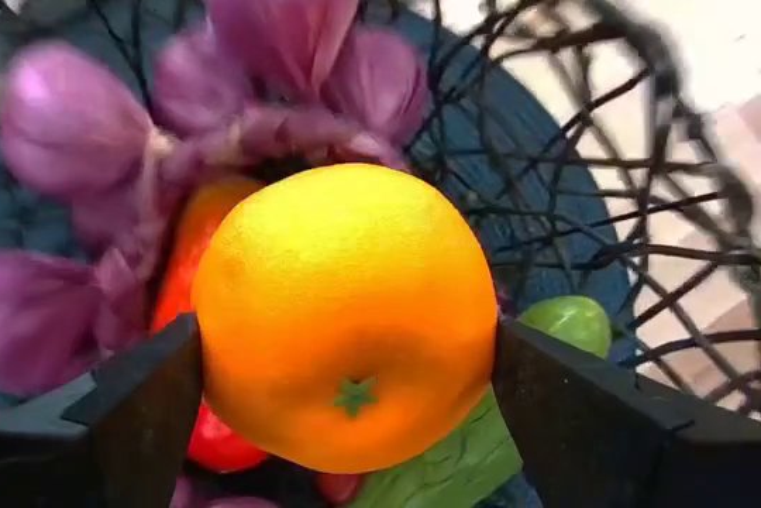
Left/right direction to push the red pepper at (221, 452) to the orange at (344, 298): right.
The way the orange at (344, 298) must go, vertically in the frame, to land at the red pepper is down.
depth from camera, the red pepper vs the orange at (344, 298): farther
